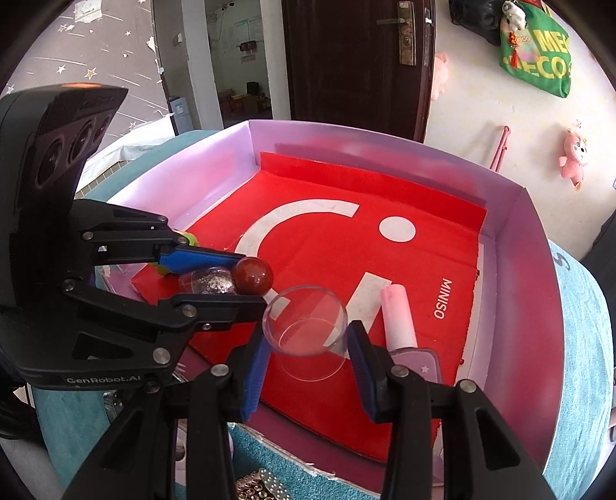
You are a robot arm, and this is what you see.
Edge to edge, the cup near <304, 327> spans 3.6 cm.
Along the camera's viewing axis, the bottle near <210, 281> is 12.5 cm out.
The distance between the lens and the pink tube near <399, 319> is 12.1 cm.
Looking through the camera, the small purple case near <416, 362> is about 10.1 cm away.
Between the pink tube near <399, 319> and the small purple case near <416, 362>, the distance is 2.7 cm.
